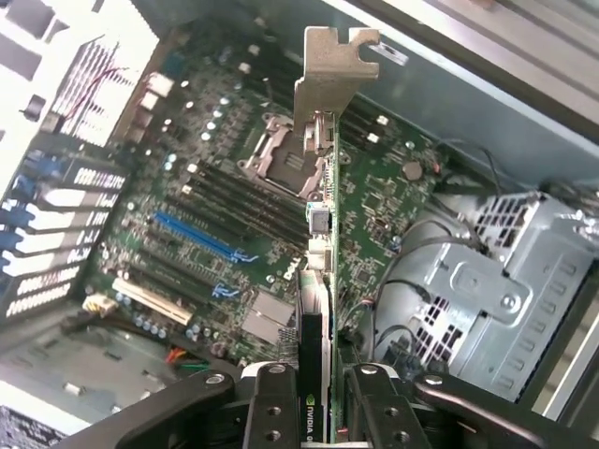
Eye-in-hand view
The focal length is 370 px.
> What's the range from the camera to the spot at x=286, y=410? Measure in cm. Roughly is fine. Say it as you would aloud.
Eight centimetres.
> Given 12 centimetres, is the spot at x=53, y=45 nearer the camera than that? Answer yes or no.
No.
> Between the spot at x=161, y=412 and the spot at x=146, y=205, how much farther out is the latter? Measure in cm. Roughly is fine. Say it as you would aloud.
Thirty centimetres.
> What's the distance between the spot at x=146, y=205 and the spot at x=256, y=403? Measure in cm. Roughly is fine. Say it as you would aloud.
Thirty-four centimetres.
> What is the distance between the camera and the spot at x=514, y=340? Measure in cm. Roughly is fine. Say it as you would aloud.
Thirty-two centimetres.
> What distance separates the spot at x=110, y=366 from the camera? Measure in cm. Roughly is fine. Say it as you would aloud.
Thirty-two centimetres.
